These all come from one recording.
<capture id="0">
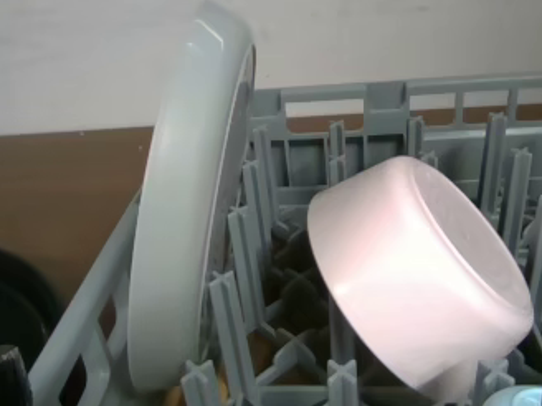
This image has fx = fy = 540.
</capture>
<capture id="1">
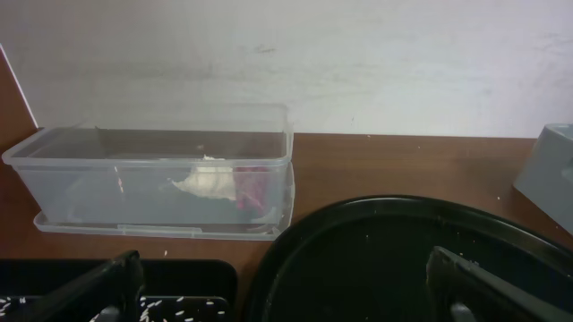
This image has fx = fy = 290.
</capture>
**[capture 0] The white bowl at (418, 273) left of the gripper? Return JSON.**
{"estimate": false}

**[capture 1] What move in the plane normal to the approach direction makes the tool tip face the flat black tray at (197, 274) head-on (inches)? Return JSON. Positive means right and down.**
{"right_in": -3.2, "down_in": 5.4}

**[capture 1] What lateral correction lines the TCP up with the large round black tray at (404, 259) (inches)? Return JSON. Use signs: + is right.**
{"right_in": 5.2}

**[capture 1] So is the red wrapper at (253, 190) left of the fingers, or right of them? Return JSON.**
{"estimate": "left"}

